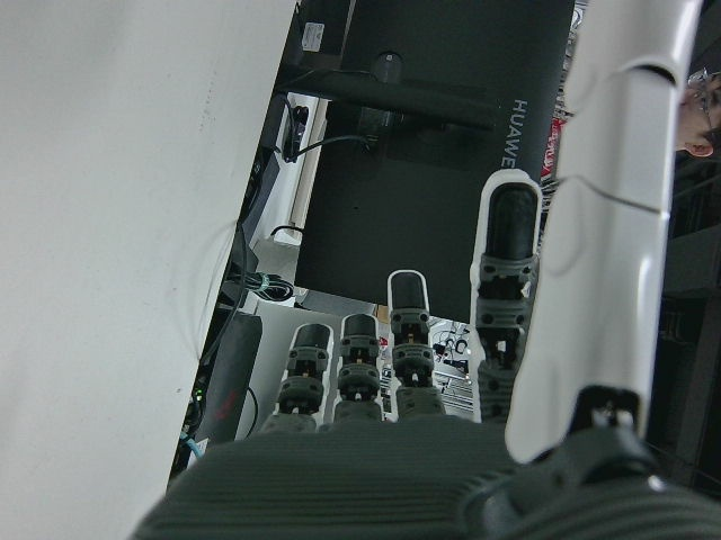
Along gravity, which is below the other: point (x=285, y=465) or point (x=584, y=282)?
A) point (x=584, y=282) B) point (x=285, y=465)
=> B
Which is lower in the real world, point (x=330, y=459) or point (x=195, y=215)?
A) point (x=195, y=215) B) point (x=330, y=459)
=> A
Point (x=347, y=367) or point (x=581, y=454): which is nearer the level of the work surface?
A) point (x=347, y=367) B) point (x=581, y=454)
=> A
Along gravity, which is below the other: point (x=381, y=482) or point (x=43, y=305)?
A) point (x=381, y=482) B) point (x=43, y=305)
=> B
